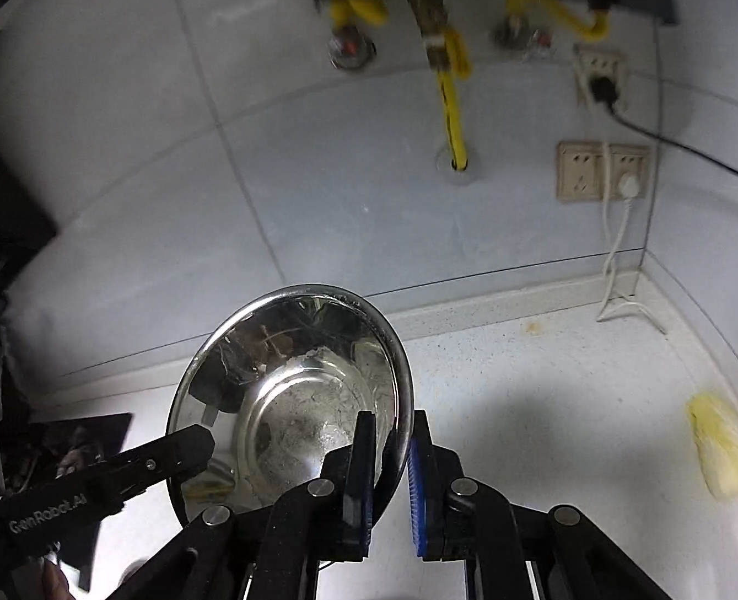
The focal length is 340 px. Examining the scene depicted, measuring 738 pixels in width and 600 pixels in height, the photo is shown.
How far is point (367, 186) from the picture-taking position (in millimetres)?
376

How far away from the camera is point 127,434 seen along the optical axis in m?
0.491

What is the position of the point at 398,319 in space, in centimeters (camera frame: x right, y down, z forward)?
(4.2, 2.7, 48.3)

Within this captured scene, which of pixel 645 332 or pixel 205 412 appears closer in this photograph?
pixel 205 412

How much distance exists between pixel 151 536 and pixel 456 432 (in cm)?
45.7

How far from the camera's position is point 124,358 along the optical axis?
55.1 cm

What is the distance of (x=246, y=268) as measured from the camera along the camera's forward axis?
44.2cm

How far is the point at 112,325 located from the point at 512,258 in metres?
0.685

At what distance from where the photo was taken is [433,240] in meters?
0.420

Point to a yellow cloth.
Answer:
[722, 449]

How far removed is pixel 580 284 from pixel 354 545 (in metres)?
0.502

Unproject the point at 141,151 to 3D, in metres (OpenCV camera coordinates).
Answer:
(-0.286, -0.194, 0.326)

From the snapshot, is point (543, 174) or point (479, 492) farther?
point (543, 174)

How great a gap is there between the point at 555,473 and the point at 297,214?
41.9cm

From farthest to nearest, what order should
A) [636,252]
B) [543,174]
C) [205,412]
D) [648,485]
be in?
1. [636,252]
2. [543,174]
3. [648,485]
4. [205,412]

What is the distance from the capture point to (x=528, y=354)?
1.385 ft

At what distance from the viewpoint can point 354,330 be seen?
15.1cm

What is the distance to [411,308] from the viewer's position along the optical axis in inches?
19.09
